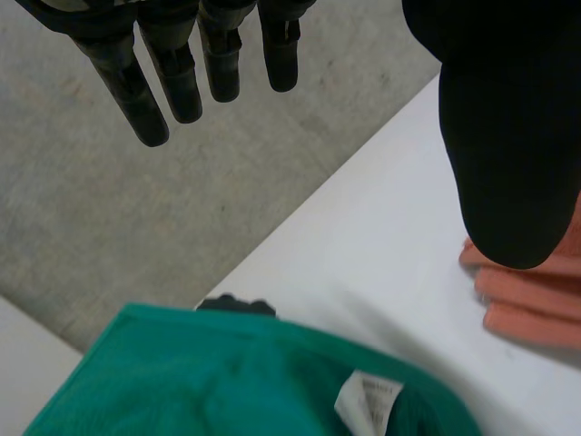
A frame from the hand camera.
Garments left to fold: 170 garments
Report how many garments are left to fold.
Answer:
170 garments
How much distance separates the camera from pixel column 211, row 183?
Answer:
658 millimeters
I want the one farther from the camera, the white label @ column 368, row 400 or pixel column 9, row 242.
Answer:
pixel column 9, row 242
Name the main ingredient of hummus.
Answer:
Chickpeas
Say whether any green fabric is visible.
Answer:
Yes, there is green fabric at the bottom of the photo.
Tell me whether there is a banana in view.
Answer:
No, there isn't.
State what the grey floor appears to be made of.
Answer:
The grey floor appears to be made of concrete.
